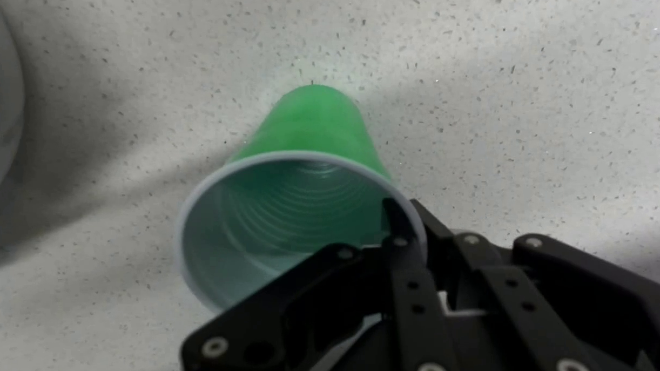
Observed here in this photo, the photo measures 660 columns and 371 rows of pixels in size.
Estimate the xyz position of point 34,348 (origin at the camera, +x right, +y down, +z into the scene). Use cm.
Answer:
(-24.4, 13.5, 32.9)

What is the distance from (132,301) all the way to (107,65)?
177mm

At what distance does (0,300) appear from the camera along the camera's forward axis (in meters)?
0.303

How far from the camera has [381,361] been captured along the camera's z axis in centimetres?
8.2

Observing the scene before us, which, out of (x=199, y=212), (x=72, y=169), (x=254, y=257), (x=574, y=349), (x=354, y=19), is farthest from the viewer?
(x=72, y=169)

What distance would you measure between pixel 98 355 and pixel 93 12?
27.2 centimetres

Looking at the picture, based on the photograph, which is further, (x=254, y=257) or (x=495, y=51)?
(x=495, y=51)

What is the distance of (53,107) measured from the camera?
0.239 meters

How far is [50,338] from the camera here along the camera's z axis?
1.063 feet

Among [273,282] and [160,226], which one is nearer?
[273,282]

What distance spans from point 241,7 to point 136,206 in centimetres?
14.8

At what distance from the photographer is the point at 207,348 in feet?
0.280

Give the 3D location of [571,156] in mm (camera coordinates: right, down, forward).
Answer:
(152, -18, 249)

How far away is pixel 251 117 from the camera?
0.791 feet

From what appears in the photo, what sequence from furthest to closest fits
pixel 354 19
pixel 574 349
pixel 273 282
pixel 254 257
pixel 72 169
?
pixel 72 169 > pixel 354 19 > pixel 254 257 > pixel 273 282 > pixel 574 349

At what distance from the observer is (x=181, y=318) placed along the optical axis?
0.313 m

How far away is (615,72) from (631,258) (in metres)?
0.140

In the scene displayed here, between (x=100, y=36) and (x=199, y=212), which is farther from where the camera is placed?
(x=100, y=36)

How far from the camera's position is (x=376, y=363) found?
0.268 feet

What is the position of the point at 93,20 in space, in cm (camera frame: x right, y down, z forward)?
(-13.0, -9.1, 22.0)

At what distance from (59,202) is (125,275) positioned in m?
0.069

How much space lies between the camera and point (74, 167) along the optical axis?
0.256 metres

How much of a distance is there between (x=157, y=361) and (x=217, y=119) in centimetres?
22.4
